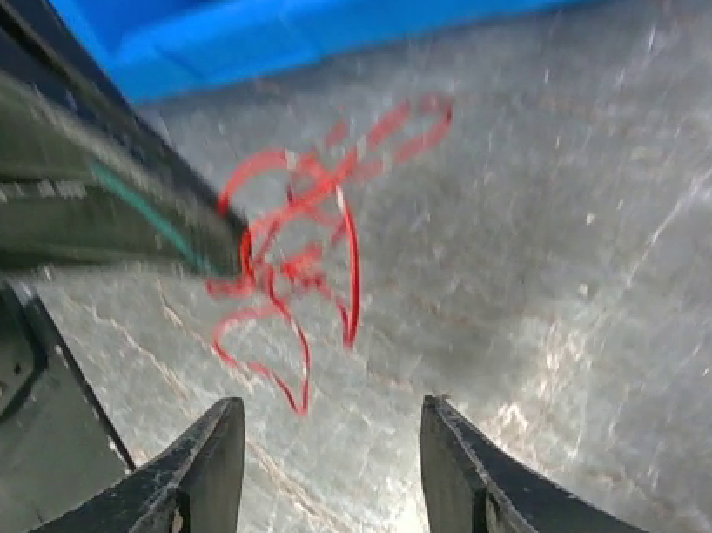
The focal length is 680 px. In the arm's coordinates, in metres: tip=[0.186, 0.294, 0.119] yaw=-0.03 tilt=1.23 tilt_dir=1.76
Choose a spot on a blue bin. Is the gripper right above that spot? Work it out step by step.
Blue bin: pixel (244, 6)
Spot straight below the gripper: (495, 459)
Gap right in the image ≈ -0.072 m
Gap up in the image ≈ 0.184 m
Image right, in the arm's axes = (cos(yaw), sin(yaw)) = (cos(-0.03), sin(-0.03)) = (1.000, -0.030)
Image up, in the arm's axes = (-sin(yaw), cos(yaw)) = (0.030, 1.000)
Move = gap right × image right + gap up × image up = -0.072 × (1.000, -0.030) + 0.184 × (0.030, 1.000) = (-0.066, 0.186) m
New position = tip + move = (0.186, 0.294) + (-0.066, 0.186) = (0.120, 0.480) m
Length of the move = √((-0.066)² + 0.186²) = 0.197 m
Lined up (within 0.02 m)? 0.197 ≥ 0.02, so no
